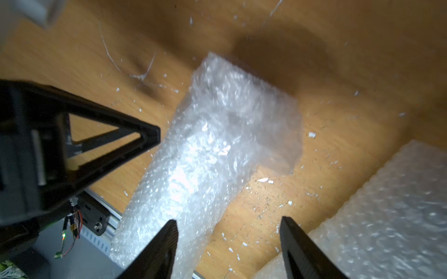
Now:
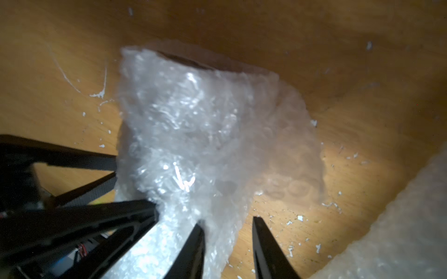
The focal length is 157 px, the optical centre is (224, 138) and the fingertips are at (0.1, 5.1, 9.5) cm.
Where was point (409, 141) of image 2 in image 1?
[369, 157]
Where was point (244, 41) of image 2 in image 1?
[277, 68]
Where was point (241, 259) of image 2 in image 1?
[236, 233]
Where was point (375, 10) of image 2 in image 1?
[363, 72]
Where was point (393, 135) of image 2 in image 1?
[360, 152]
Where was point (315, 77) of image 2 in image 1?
[320, 105]
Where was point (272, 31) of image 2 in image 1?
[298, 67]
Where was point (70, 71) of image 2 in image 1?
[115, 50]
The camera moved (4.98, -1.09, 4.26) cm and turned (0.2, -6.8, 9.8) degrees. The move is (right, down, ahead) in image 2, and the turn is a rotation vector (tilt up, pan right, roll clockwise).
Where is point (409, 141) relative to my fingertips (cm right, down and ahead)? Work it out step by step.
Same point in image 1: (369, 157)
Lens distortion: small, but non-square pixels can throw off triangulation
Estimated depth ≈ 11.1 cm
Right of the camera = (x − centre x) × depth ÷ focal length = (409 − 224) × 11.1 ÷ 157 = 13.1 cm
Down from the camera = (y − centre y) × depth ÷ focal length = (141 − 138) × 11.1 ÷ 157 = 0.2 cm
Offset = (right, down, depth) − fingertips = (13.1, 0.2, 11.1) − (0.1, 5.1, 9.5) = (13.0, -4.9, 1.6) cm
Would closing now pinch that exact spot? no
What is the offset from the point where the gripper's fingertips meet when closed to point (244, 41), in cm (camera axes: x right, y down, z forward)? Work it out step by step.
Same point in image 1: (277, 68)
Lens distortion: small
With the camera's turn undone = (277, 68) rotated by (-0.2, 6.8, -9.8) degrees = (285, 56)
Disparity in x = 285 − 244 = 41 px
Pixels from centre = 285 − 224 = 61 px
Depth = (focal length × move right − pixels from centre × move ahead) ÷ disparity = (157 × 4.98 − 61 × 4.26) ÷ 41 = (781.86 − 259.86) ÷ 41 = 522 ÷ 41 = 12.7 cm
Right of the camera ≈ 1.5 cm
Down from the camera ≈ -7.3 cm
Offset = (right, down, depth) − fingertips = (1.5, -7.3, 12.7) − (0.1, 5.1, 9.5) = (1.4, -12.4, 3.2) cm
Would closing now pinch that exact spot? no
